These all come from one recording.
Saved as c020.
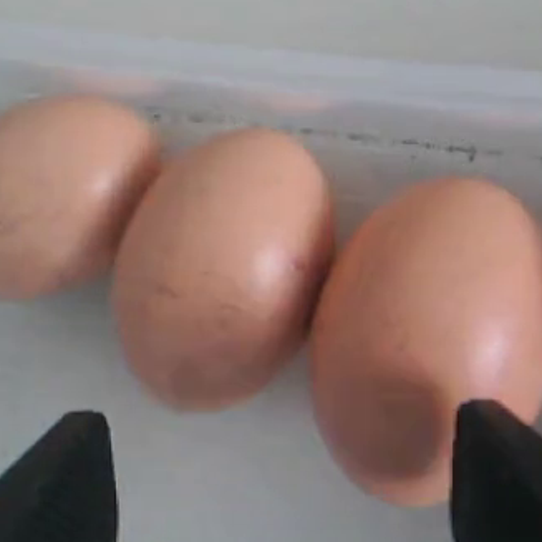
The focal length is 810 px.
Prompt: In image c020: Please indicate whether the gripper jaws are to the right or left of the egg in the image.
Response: left

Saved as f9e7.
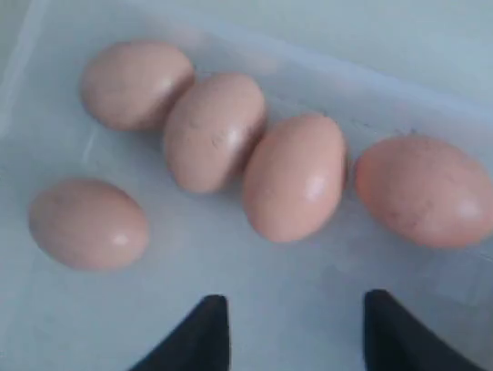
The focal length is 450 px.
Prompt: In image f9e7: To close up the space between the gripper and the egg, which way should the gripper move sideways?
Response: left

